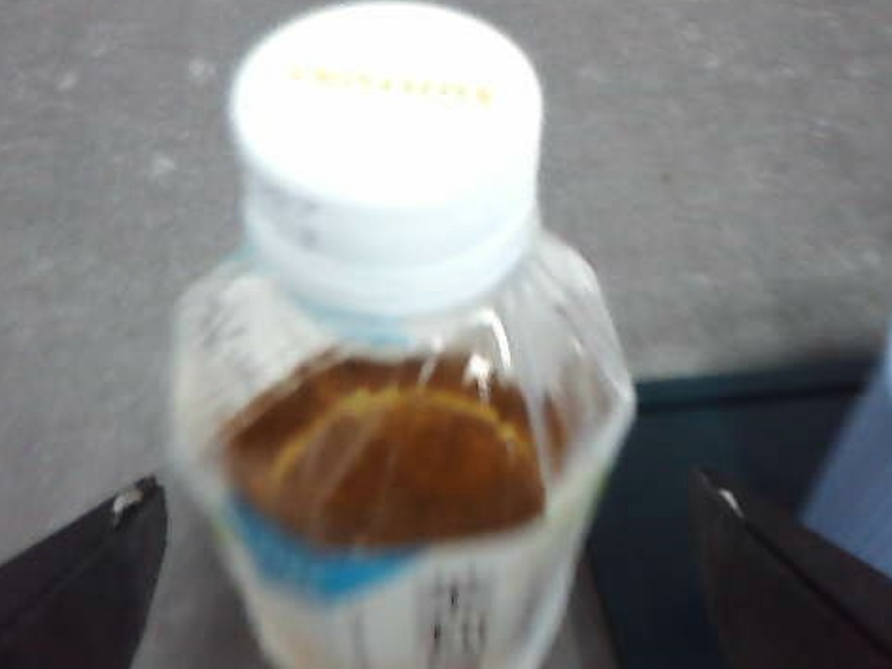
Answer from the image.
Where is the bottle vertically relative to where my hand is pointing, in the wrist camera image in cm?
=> Up 1.4 cm.
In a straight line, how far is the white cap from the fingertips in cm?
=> 5.9 cm.
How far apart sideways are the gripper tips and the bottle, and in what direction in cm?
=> Left 0.6 cm.
